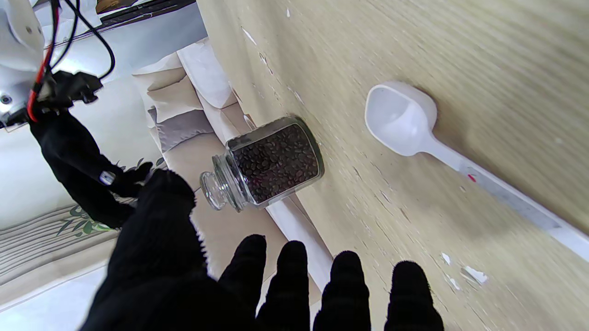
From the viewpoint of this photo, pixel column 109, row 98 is 40.3in away.
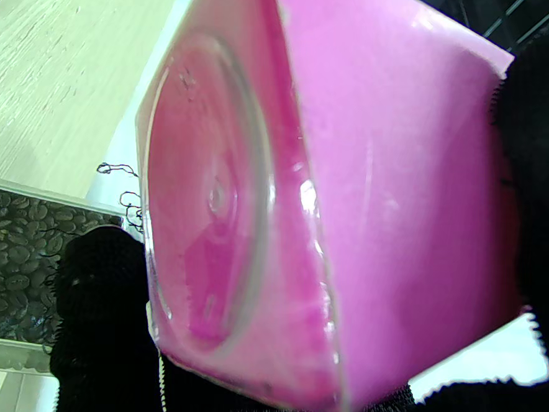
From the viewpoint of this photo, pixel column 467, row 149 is 2.6in away.
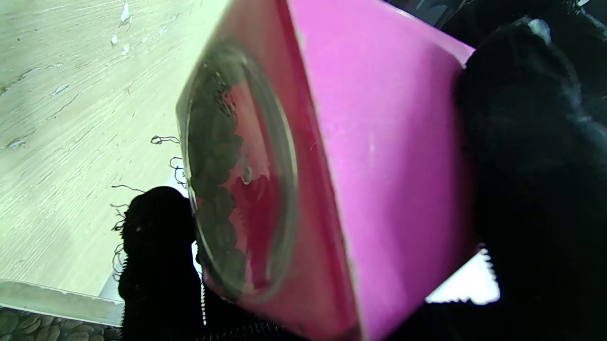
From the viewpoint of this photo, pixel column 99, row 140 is 10.1in away.
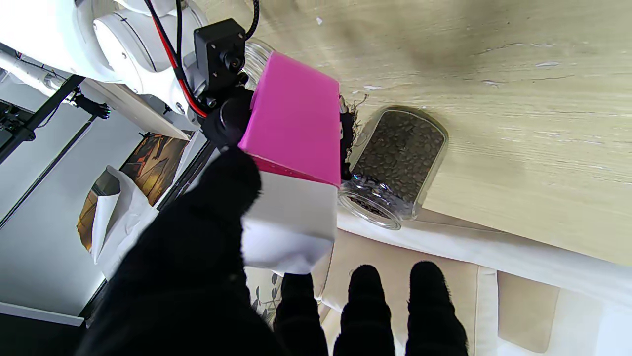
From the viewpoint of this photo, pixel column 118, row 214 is 76.8in away.
